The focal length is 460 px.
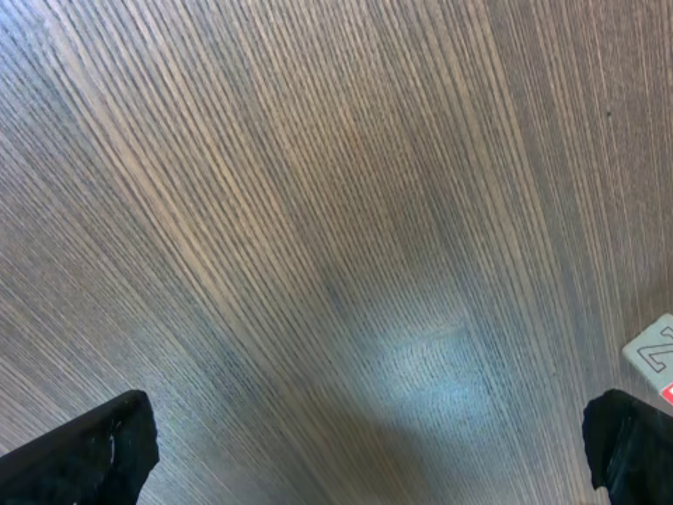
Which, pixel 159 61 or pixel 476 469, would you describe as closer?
pixel 159 61

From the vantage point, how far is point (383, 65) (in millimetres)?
151

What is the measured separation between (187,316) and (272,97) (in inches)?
3.78

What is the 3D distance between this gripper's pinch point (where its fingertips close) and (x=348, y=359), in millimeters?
115

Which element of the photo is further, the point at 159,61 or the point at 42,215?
the point at 42,215

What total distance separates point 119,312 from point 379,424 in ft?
0.430

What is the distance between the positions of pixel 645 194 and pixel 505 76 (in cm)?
8.1

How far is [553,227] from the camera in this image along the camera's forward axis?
181 mm

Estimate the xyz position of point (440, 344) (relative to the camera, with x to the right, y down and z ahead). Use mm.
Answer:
(48, 42, 207)

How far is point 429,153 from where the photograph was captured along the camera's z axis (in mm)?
165

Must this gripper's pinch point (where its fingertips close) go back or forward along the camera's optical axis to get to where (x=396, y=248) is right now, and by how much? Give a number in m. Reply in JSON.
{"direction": "forward", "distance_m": 0.089}

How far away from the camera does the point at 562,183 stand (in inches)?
6.78

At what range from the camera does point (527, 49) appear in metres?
0.149

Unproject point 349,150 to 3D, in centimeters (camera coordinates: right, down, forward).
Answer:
(0.5, -3.6, 16.4)

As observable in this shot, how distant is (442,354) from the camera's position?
0.687 ft

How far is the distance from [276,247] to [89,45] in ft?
0.289

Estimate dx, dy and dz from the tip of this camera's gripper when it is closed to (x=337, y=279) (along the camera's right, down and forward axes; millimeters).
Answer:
(-7, -23, 94)

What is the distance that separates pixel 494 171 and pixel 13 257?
18.2cm

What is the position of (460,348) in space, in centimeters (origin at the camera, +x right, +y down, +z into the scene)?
(5.8, 4.5, 20.9)

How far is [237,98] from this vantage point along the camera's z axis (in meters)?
0.155

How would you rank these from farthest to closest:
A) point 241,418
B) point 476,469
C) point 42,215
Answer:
point 476,469, point 241,418, point 42,215

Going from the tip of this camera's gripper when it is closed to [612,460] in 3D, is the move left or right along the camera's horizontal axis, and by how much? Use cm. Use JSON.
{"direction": "right", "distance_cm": 4.6}

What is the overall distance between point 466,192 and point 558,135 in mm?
40

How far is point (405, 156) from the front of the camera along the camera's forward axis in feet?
0.544

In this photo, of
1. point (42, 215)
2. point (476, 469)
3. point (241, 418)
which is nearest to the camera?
point (42, 215)

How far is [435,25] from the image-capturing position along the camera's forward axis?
146mm

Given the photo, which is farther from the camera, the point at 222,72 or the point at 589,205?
the point at 589,205
